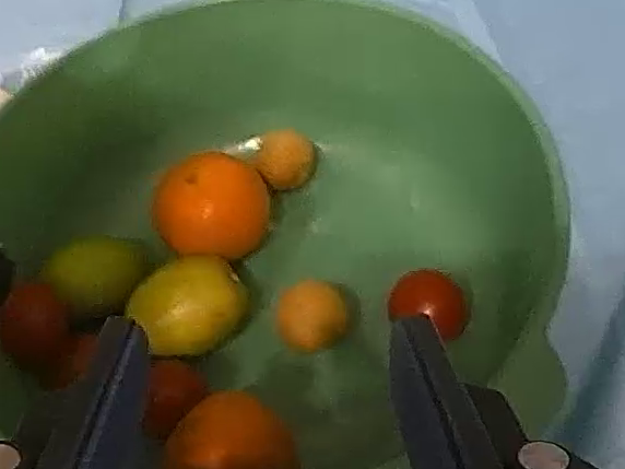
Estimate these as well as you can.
To set a block down between the small yellow fruit near column 310, row 309 and the smaller orange near column 213, row 201 in the image, which side of the smaller orange near column 213, row 201 should it go on, left or right?

right

Which of the small yellow fruit near column 310, row 309 or the smaller orange near column 213, row 201 sits with a smaller gap to the image's lower border?

the small yellow fruit

The smaller orange near column 213, row 201 gets reached by a sideways scan starting at the image centre if the scan goes which way, right or left?

left

Trimming the image upward from its lower edge, which of the smaller orange near column 213, row 201 or the small yellow fruit near column 310, row 309 is the last to be trimmed off?

the smaller orange

